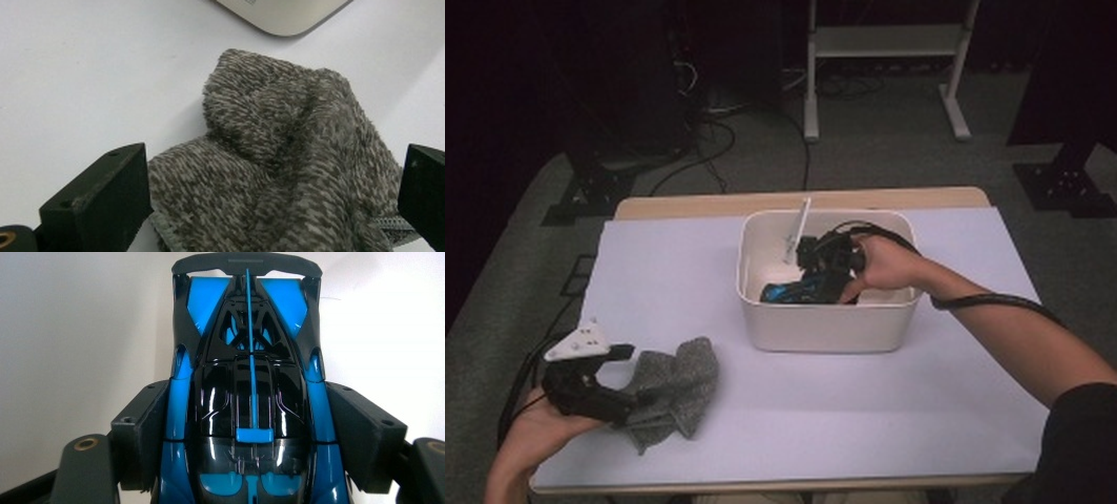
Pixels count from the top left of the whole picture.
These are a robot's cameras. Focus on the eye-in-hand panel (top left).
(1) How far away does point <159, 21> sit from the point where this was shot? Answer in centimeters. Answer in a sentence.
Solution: Point <159, 21> sits about 27.0 cm away.
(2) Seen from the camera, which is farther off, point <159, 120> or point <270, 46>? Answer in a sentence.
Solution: Point <270, 46> is deeper.
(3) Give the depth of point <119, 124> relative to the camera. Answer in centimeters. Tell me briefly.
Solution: Roughly 21.0 cm from the viewpoint.
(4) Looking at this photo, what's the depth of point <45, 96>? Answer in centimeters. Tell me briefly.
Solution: 22.4 cm or so.
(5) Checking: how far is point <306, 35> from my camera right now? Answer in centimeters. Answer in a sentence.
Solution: I'd say 26.3 cm.
